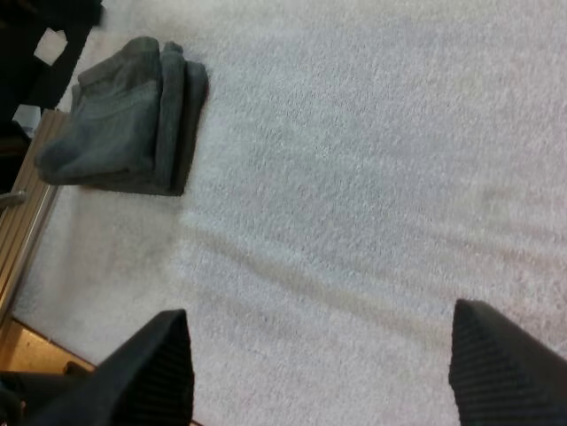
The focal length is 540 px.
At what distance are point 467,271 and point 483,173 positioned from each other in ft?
0.248

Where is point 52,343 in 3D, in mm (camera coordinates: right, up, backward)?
(-262, -134, -601)

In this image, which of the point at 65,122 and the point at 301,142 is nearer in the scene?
the point at 301,142

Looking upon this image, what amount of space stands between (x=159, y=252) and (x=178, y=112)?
0.474 feet

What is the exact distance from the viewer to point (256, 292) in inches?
19.02

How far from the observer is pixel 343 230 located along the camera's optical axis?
456 mm

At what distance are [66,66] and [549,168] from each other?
634 millimetres

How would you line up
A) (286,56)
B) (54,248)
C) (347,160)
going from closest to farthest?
(347,160) → (286,56) → (54,248)

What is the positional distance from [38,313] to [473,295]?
488 millimetres

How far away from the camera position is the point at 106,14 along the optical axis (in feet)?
2.430

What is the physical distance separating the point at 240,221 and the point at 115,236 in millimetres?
169

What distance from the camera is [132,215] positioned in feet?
1.955

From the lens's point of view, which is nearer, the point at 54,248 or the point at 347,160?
the point at 347,160

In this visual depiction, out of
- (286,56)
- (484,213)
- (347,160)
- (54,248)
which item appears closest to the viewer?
(484,213)

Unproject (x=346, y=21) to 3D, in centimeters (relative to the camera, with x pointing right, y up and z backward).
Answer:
(5.5, 19.1, -52.1)

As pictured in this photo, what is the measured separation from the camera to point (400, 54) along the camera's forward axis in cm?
47.8

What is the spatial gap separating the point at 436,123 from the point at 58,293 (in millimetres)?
452

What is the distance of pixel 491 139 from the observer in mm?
413

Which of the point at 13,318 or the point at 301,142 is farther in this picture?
the point at 13,318

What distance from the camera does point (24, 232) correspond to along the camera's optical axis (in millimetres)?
666

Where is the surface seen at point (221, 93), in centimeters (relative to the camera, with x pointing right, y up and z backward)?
(-7.4, 13.7, -58.1)

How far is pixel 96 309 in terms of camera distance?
1.908ft

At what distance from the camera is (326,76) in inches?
20.24
